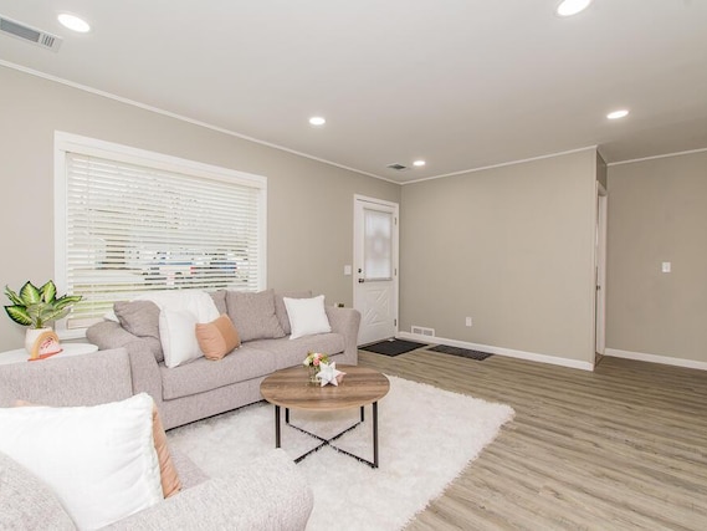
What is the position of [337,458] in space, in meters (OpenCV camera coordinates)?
(-0.11, 1.21, 2.28)

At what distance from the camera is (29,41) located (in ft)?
7.06

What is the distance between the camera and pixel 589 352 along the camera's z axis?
169 inches

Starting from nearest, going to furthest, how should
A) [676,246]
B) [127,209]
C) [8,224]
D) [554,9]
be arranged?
[554,9] < [8,224] < [127,209] < [676,246]

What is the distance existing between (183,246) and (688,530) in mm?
3865

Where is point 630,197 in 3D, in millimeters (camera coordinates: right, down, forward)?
(3570, -884, 4879)

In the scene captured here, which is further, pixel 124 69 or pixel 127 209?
pixel 127 209

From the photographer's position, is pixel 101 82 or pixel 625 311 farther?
pixel 625 311

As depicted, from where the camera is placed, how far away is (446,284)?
5507 mm

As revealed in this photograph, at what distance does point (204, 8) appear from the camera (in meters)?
1.90

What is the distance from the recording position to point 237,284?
3.87 metres

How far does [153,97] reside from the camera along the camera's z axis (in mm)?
2896

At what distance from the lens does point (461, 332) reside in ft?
17.5

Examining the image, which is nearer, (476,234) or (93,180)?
(93,180)

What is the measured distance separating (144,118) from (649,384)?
5.48 m

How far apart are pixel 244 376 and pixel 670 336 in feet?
16.6

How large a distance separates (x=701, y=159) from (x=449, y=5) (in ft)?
14.3

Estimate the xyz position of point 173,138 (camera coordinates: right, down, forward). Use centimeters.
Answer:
(-166, -116, 325)

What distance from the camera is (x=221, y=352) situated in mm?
2756

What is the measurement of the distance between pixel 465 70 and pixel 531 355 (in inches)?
142

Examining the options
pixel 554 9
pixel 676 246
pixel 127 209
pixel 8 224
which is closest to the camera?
pixel 554 9

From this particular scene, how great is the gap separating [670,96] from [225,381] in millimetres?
4166

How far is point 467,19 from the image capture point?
6.68 feet
